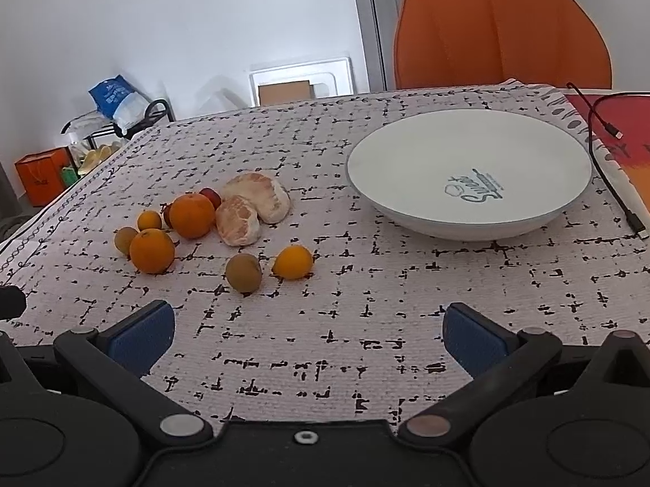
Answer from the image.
Q: Say someone nudges the white plate at <452, 174> straight away from the middle of the picture. Would it slide right or left?
A: Right
Q: Which half of the photo could you skip when looking for the white plate at <452, 174>, left or right?
A: Left
